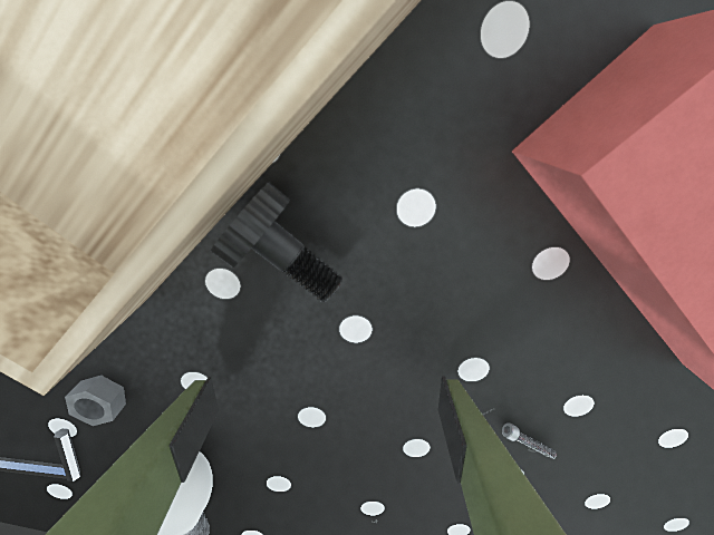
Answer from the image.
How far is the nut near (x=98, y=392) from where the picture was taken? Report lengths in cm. 10.2 centimeters
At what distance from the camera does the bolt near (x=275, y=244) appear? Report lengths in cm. 7.3 centimeters
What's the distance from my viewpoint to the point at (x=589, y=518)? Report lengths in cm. 13.6 centimeters
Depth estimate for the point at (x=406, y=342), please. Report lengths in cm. 10.0 centimeters
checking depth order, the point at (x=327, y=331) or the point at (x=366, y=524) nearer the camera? the point at (x=327, y=331)
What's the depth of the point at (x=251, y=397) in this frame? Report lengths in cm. 11.0 centimeters
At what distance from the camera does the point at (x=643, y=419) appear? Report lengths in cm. 11.2 centimeters
